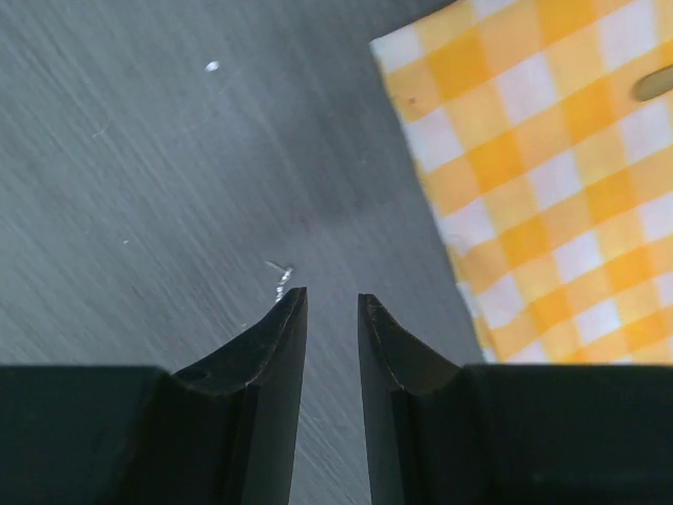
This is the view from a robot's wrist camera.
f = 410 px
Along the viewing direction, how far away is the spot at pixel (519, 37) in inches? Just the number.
7.2
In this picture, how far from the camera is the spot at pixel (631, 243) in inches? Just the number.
9.1
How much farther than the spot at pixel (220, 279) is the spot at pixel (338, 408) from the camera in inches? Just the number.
1.6
